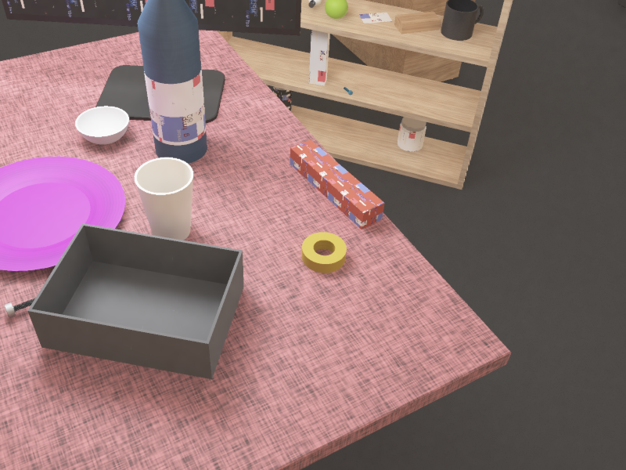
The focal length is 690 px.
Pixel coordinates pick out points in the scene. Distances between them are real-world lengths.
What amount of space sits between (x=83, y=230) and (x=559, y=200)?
1.628 m

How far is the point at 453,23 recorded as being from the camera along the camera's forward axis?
1888 millimetres

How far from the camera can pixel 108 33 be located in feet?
9.000

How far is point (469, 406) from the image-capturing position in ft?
5.239

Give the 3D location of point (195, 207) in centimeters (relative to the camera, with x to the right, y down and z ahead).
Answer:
(-18.4, -4.3, 107.3)

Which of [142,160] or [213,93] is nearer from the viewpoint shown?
[142,160]

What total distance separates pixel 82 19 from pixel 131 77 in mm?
154

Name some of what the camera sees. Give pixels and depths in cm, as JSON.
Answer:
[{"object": "bowl", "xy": [102, 124], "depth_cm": 120.2}, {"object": "cup", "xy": [167, 206], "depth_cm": 94.9}, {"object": "bolt", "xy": [12, 309], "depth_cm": 89.3}]

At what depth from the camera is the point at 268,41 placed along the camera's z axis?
2.759m

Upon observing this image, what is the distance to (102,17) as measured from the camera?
1.177m

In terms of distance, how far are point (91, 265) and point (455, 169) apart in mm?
1471

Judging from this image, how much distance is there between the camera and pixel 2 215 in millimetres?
1033

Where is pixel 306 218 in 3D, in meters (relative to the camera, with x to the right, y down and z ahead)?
(-0.010, -0.025, 1.066)

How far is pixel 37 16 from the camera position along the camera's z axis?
1.180 metres

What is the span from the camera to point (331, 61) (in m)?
2.221

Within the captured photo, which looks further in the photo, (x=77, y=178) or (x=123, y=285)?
(x=77, y=178)

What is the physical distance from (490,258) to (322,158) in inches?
38.50

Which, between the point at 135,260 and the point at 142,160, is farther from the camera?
the point at 142,160
